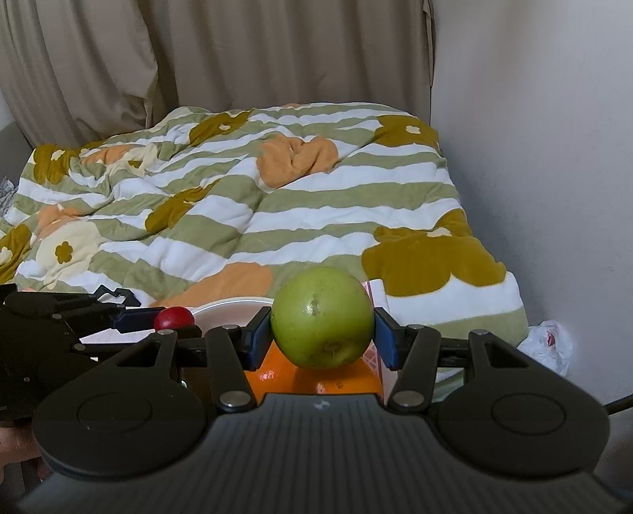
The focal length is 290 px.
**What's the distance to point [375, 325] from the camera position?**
Point [375, 325] sits about 12.6cm away.

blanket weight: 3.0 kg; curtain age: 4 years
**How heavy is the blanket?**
3.0 kg

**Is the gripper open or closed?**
The gripper is partly open, with its fingers on either side of a green apple.

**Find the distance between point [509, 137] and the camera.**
I'd say 59.9cm.

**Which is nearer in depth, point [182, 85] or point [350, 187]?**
Point [350, 187] is closer.

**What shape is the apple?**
The apple is round.

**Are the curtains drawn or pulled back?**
The curtains are drawn across behind the bed.

